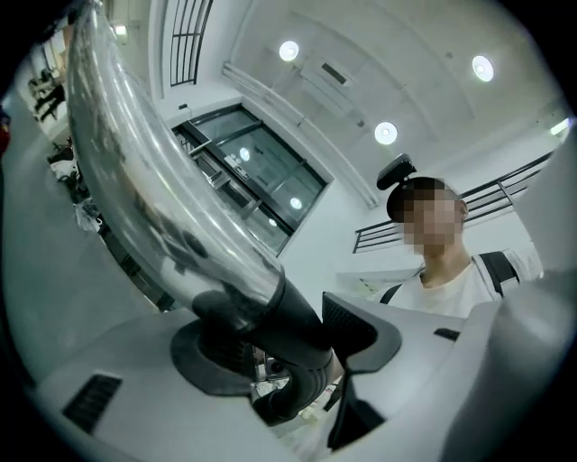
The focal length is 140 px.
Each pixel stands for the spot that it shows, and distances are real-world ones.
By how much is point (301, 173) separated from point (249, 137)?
67.53 inches

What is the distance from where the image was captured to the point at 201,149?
237.4cm

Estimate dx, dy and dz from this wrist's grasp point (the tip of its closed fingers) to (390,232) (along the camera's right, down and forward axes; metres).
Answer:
(2.277, 0.020, 2.459)

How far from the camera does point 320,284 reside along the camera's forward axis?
2534 mm

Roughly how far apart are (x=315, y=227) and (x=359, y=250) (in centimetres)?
123.6

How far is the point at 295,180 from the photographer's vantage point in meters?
3.453

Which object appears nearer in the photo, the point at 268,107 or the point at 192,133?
the point at 192,133

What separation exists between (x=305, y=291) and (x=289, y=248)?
2.779 feet

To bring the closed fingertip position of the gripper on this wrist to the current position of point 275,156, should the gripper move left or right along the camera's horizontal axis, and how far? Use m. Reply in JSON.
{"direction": "left", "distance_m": 0.297}

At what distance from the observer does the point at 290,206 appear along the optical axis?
3.198 metres

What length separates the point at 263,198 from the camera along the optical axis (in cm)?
273.2

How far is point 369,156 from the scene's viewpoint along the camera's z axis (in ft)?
11.004

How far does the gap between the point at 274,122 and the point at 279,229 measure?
9.774ft

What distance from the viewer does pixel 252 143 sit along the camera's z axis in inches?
124.46

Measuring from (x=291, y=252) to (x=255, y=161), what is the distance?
2320 mm

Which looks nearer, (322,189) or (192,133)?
(192,133)

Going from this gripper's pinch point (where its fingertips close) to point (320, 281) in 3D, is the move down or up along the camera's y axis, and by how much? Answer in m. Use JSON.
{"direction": "down", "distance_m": 0.990}

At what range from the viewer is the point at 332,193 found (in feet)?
11.091

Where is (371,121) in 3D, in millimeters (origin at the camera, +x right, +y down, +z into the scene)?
(2229, -2811, 2668)

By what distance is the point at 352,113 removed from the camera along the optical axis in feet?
9.021

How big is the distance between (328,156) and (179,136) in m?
3.870

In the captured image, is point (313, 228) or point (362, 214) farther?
point (362, 214)

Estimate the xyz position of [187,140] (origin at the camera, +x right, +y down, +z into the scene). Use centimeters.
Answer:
(-221.6, -200.3, 236.6)

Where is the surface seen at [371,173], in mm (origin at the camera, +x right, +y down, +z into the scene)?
(2631, -1704, 3641)

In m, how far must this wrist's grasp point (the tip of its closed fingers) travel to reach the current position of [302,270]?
2.447
